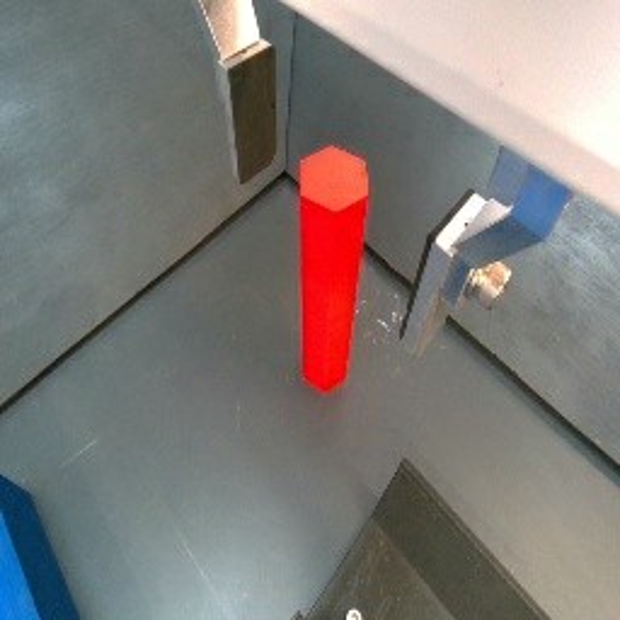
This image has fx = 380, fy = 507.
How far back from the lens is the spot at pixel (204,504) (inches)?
around 10.8in
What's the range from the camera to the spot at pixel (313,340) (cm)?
around 27.3cm
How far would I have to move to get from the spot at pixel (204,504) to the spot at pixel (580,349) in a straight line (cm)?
around 29.5cm
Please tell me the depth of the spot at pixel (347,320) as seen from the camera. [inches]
around 10.3in
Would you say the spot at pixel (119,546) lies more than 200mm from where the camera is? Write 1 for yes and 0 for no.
1
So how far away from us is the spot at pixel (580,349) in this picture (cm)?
around 28.6cm
